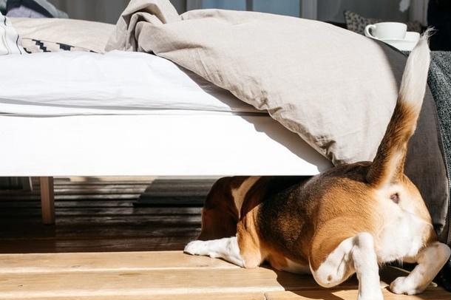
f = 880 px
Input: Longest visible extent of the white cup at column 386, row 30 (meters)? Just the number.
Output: 0.10
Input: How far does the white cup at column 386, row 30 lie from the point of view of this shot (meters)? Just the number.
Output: 2.14
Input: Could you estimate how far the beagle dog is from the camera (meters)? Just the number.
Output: 1.61
